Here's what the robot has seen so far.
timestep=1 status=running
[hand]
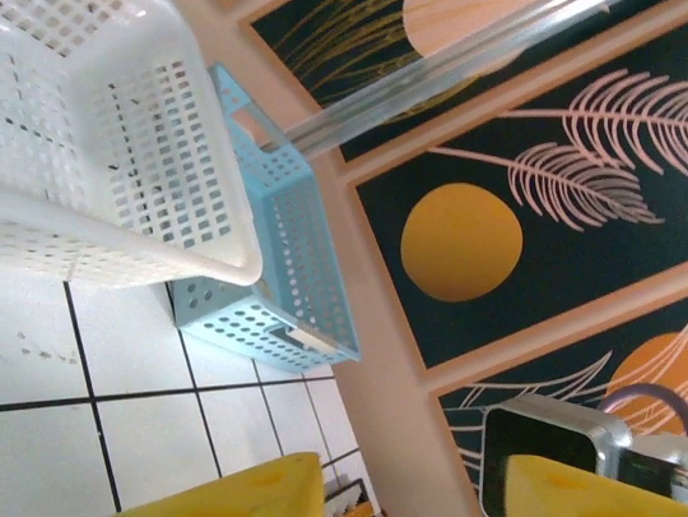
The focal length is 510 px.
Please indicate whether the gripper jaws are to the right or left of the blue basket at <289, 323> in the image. Right.
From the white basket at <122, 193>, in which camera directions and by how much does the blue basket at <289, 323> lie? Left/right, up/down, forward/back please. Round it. Right by 0.12 m, then down by 0.10 m, then forward by 0.04 m.
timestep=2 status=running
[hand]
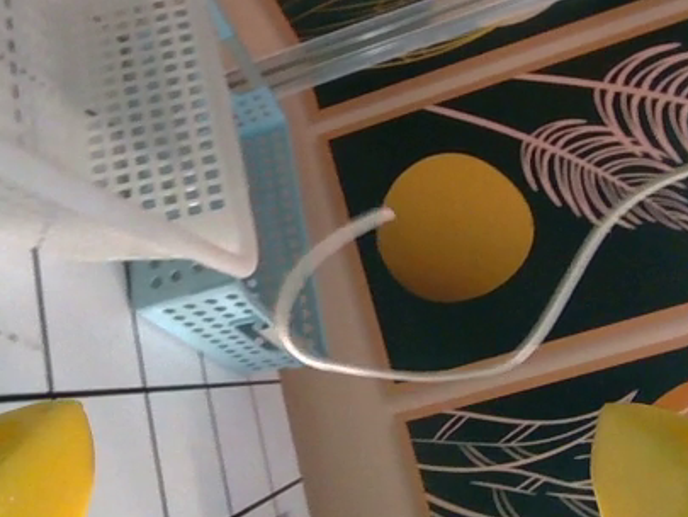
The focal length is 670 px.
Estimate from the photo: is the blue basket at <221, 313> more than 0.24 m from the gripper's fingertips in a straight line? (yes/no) Yes.
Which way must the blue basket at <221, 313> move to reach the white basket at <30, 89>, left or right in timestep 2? Left.
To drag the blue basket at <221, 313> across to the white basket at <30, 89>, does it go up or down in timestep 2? Up.
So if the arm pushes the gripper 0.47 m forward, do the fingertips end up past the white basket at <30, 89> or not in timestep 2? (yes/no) Yes.
